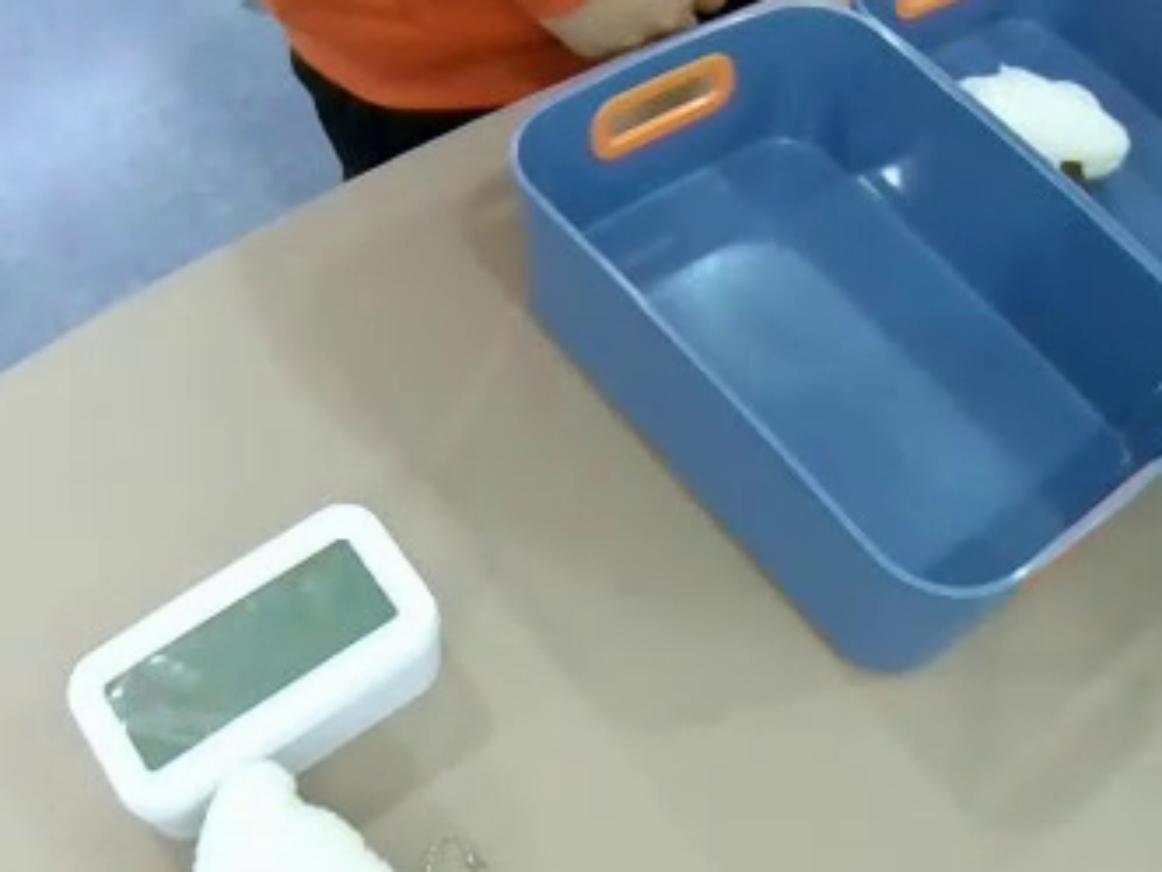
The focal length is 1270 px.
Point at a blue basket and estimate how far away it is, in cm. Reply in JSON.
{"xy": [848, 306], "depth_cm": 58.9}
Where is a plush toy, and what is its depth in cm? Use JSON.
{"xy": [281, 866], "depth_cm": 40.5}
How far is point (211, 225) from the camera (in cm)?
166.8
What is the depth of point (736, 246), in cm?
59.4
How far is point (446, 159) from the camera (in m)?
0.603
